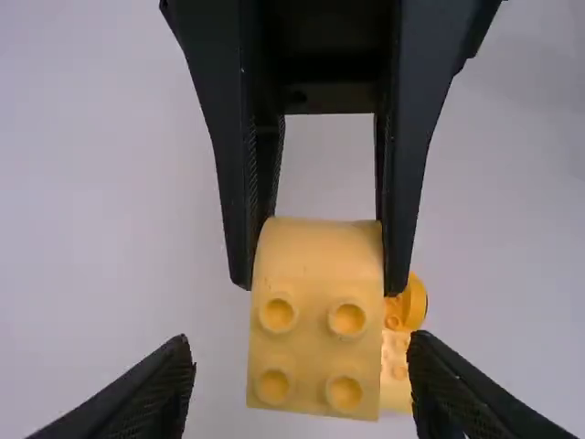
- What would you say the width of the studded block at [315, 352] is? No need to be exact.
- 3 cm
- How far does the studded block at [315, 352] extend at its longest? No need to be exact.
- 5 cm
- The studded block at [315, 352] — depth? No need to be exact.
- 8 cm
